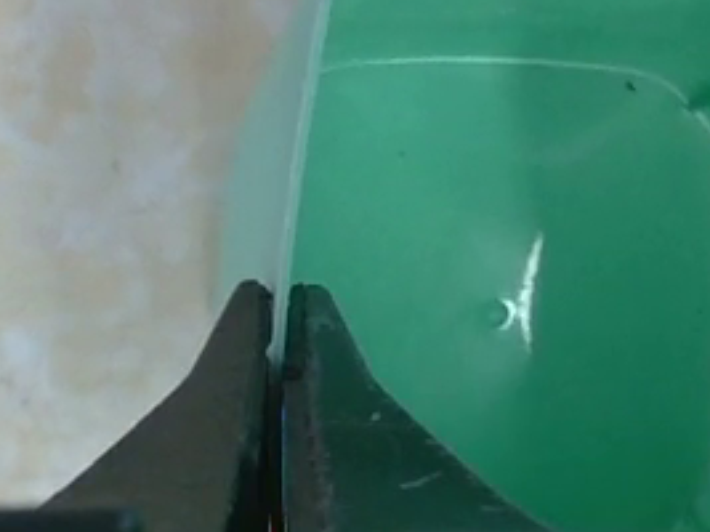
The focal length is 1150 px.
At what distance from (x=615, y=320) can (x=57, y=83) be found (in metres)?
0.186

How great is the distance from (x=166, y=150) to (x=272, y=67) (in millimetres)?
44

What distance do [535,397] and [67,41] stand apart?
0.599 feet

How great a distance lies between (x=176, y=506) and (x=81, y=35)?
0.997 feet

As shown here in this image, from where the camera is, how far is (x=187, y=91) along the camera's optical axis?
36.8cm

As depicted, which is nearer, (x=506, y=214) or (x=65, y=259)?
(x=506, y=214)

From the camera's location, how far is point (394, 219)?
29.1cm

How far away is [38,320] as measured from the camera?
1.197ft

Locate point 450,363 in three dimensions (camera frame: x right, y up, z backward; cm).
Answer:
(2.4, -2.4, -30.1)

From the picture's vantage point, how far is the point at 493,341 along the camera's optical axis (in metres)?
0.302

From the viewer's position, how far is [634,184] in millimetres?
302

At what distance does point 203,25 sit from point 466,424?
0.156m

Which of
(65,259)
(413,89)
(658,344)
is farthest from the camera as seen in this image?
(65,259)

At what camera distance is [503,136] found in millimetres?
293

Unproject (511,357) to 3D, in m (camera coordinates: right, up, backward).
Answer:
(0.040, -0.023, -0.304)

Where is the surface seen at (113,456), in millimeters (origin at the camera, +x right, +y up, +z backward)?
(-19, -15, -92)

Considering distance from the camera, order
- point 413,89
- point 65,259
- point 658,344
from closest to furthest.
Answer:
point 413,89 → point 658,344 → point 65,259

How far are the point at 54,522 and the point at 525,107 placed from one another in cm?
26.9

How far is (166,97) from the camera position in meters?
0.367

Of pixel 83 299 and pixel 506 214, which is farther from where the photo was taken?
pixel 83 299

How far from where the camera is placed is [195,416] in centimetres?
10.0

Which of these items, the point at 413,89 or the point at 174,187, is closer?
the point at 413,89

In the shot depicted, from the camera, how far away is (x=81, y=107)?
0.362 m
